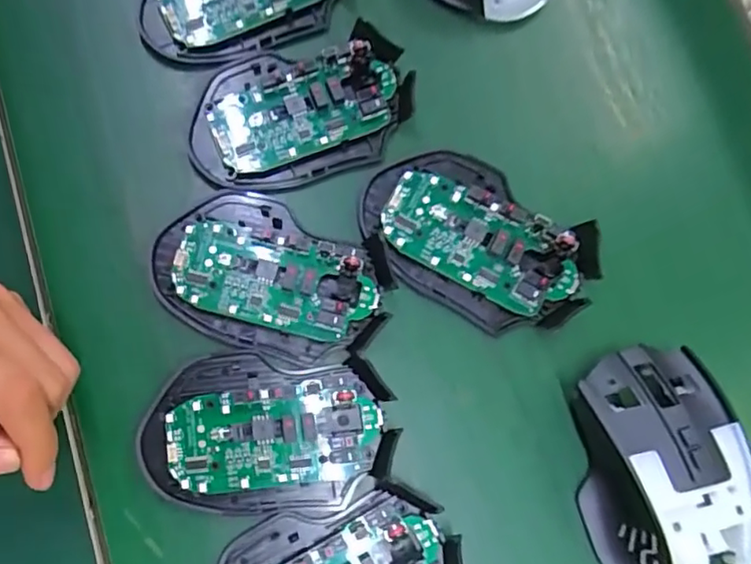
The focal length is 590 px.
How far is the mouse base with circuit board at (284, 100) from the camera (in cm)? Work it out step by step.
Endpoints: (189, 155), (415, 74)
Real size: about 12.1 cm
Size in the image = sqrt((415 - 189)^2 + (155 - 74)^2) = 240 px
Depth = focal length * real size / size in the image = 590 * 12.1 / 240 = 29.7 cm
